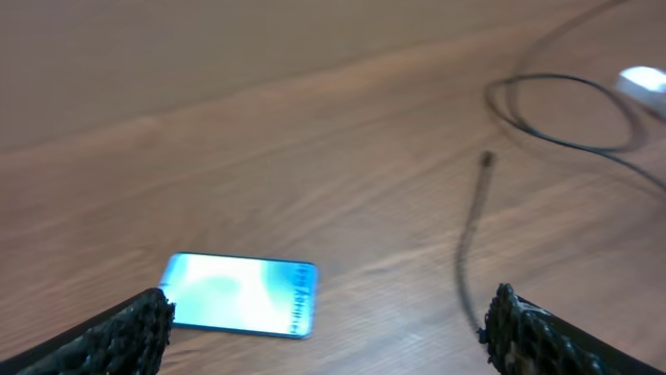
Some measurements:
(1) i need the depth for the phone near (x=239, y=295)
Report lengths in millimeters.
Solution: Approximately 336mm.
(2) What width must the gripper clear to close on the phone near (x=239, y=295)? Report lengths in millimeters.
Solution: About 75mm, judging by the image.
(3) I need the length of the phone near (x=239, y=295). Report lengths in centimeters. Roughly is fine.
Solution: It comes to about 16cm.
